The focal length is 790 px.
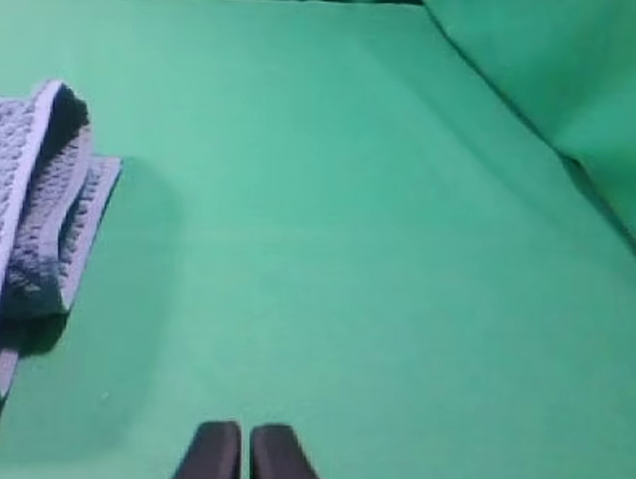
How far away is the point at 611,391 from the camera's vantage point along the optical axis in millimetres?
332

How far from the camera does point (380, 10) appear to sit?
2.219 feet

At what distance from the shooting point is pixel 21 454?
0.885ft

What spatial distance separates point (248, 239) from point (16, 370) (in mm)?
132

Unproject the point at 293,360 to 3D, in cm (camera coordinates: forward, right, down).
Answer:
(32.4, -1.0, 4.9)

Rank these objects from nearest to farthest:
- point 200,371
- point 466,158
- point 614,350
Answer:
point 200,371, point 614,350, point 466,158

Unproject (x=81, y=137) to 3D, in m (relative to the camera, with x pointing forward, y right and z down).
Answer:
(0.420, -0.128, -0.055)

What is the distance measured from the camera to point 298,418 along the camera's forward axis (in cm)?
29.9

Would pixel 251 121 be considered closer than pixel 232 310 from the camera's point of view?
No

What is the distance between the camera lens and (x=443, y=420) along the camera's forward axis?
0.308 meters

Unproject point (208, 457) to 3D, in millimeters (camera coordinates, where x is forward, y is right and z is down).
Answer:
(101, -14, 28)

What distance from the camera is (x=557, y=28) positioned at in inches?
18.98

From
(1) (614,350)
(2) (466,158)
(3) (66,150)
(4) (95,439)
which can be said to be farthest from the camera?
(2) (466,158)

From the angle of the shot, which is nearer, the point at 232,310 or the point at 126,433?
the point at 126,433

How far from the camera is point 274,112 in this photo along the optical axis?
50.6cm

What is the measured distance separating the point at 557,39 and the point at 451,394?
0.255 m

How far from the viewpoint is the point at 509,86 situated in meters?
0.541

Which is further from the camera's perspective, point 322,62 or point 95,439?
point 322,62

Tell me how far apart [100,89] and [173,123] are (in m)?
0.066

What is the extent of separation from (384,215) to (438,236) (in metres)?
0.031

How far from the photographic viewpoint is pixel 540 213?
17.23 inches

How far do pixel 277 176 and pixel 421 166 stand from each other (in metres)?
0.085

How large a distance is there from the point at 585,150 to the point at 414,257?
0.431 feet
